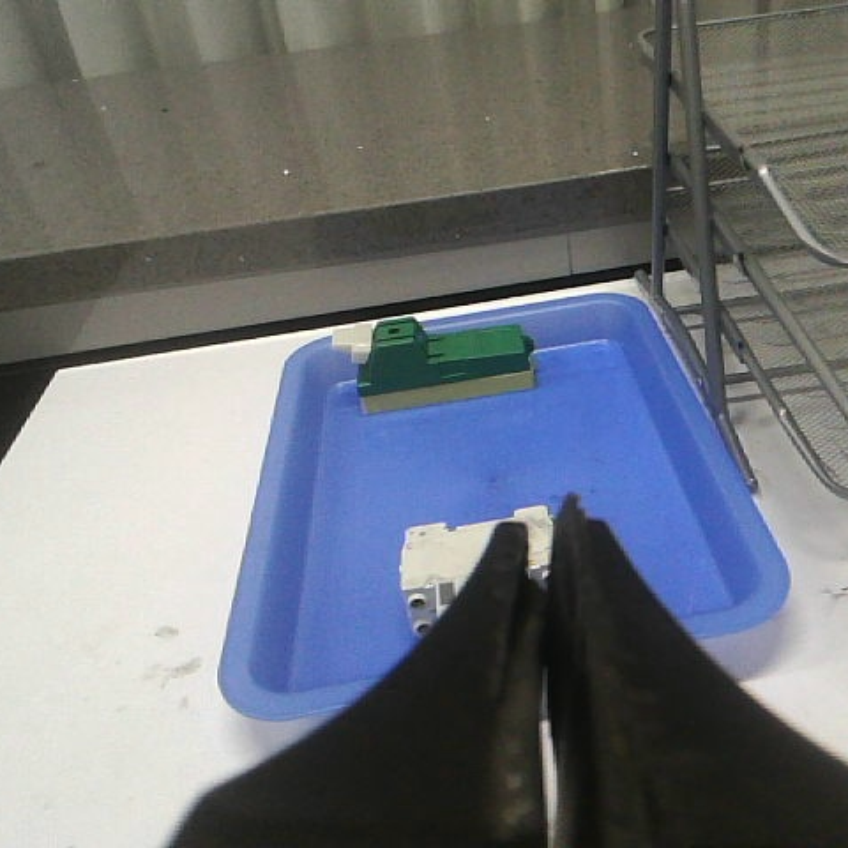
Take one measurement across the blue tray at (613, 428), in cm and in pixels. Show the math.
Real size ≈ 25.7 cm
Edge pixels: (248, 540), (723, 447)
Size in pixels = √((723 − 248)² + (540 − 447)²) = 484 px
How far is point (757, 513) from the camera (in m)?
0.43
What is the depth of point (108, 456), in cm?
58.4
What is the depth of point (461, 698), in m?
0.07
